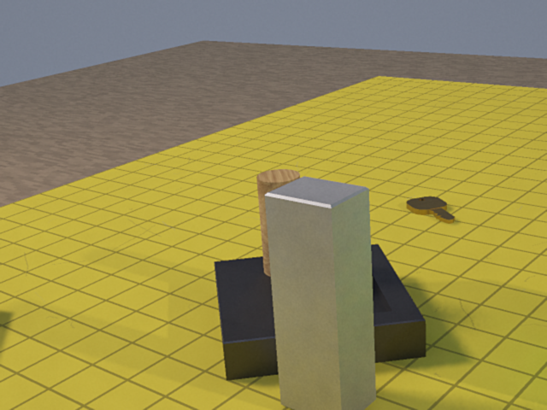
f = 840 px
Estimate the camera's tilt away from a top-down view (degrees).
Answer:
Approximately 71 degrees.
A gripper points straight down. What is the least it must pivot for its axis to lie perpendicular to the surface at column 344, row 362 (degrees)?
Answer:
Approximately 90 degrees.
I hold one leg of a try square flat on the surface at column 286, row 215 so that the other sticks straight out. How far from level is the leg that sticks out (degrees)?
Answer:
Approximately 0 degrees.
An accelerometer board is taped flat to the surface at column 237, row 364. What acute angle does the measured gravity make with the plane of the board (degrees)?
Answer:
Approximately 0 degrees.
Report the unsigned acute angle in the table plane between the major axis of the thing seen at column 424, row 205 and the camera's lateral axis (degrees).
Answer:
Approximately 73 degrees.
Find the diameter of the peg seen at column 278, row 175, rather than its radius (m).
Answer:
Approximately 0.020 m.
